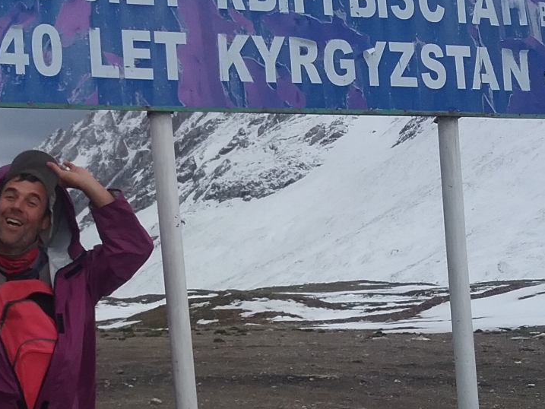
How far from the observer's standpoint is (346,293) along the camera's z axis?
72.1 meters

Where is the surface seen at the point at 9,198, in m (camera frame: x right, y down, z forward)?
(-0.94, -0.03, 3.18)

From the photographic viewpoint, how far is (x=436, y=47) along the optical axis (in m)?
4.76

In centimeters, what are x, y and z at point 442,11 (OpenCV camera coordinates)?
(85, -98, 480)

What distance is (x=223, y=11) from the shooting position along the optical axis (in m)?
4.22

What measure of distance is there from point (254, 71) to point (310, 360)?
58.8ft

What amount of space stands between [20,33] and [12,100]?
29 cm

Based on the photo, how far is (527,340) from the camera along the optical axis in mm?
25565

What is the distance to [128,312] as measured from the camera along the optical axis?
225ft

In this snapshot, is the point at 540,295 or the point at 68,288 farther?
the point at 540,295

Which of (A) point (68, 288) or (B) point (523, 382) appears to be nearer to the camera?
(A) point (68, 288)

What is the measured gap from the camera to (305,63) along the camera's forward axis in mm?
4392

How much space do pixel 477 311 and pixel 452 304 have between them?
3608cm

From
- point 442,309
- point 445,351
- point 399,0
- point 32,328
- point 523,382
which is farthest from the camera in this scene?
point 442,309

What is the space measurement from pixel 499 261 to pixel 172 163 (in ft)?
266

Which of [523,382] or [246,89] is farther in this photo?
[523,382]

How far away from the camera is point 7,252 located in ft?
10.6

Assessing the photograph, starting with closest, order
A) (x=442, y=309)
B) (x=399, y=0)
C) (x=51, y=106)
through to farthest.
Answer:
1. (x=51, y=106)
2. (x=399, y=0)
3. (x=442, y=309)

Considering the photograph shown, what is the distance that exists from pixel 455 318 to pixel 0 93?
252 cm

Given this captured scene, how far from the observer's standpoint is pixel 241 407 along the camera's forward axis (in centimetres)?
1372

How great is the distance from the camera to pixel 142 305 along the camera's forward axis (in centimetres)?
7534

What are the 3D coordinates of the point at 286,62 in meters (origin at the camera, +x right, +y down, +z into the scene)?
(0.06, -0.66, 4.35)

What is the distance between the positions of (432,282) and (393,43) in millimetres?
77294
